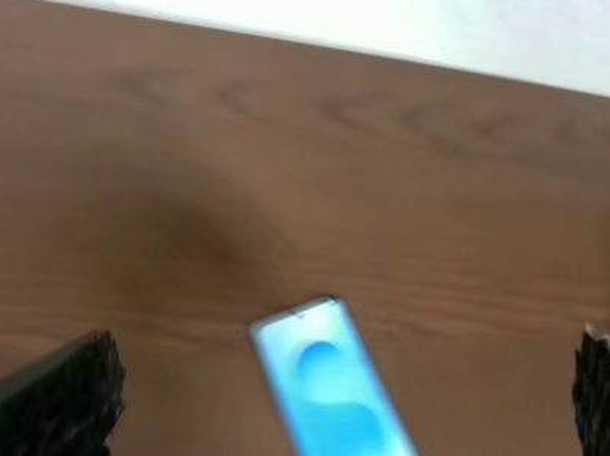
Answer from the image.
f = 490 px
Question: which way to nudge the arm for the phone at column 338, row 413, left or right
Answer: left

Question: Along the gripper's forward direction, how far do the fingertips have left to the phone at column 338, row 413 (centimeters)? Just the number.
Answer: 17

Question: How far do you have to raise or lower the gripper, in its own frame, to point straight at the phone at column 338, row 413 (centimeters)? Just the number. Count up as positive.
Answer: -22

